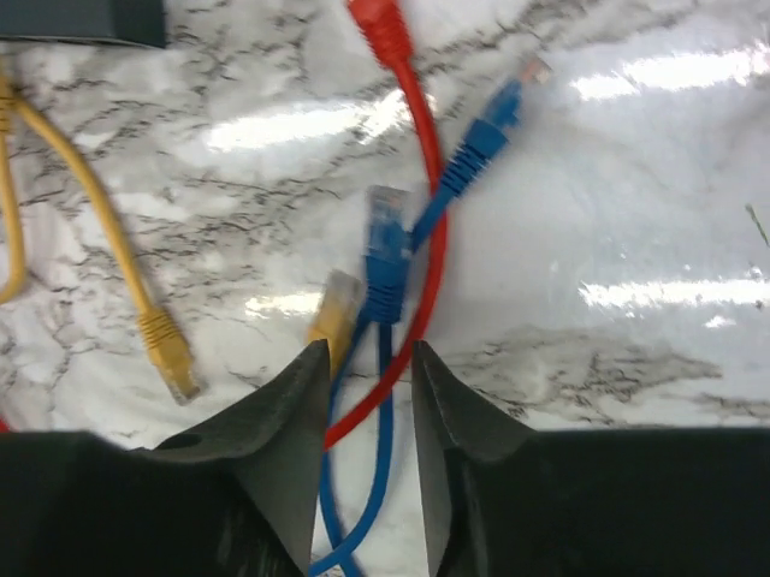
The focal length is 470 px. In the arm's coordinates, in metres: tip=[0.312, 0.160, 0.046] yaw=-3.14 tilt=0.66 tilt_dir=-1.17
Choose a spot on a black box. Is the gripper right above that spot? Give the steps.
Black box: at (135, 23)
Spot straight below the gripper: (387, 331)
Error right in the picture ≈ -0.081 m
Error up in the picture ≈ 0.102 m
Picture right, in the arm's axes = (cos(yaw), sin(yaw)) = (cos(-3.14), sin(-3.14)) = (-1.000, -0.002)
Picture up, in the arm's axes = (-sin(yaw), cos(yaw)) = (0.002, -1.000)
Move = error right · picture right + error up · picture up = -0.081 · (-1.000, -0.002) + 0.102 · (0.002, -1.000) = (0.081, -0.102) m
Goal = tip + move = (0.312, 0.160) + (0.081, -0.102) = (0.393, 0.058) m
Length of the move = √(0.081² + (-0.102)²) = 0.130 m
Lined up (within 0.02 m)? 0.130 ≥ 0.02, so no
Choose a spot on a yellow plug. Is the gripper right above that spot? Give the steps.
Yellow plug: at (338, 311)
Spot straight below the gripper: (387, 331)
Error right in the picture ≈ -0.020 m
Error up in the picture ≈ 0.004 m
Picture right, in the arm's axes = (cos(yaw), sin(yaw)) = (cos(-3.14), sin(-3.14)) = (-1.000, -0.002)
Picture up, in the arm's axes = (-sin(yaw), cos(yaw)) = (0.002, -1.000)
Move = error right · picture right + error up · picture up = -0.020 · (-1.000, -0.002) + 0.004 · (0.002, -1.000) = (0.020, -0.004) m
Goal = tip + move = (0.312, 0.160) + (0.020, -0.004) = (0.332, 0.156) m
Length of the move = √(0.020² + (-0.004)²) = 0.02040 m
Lined up (within 0.02 m)? 0.02040 ≥ 0.02, so no
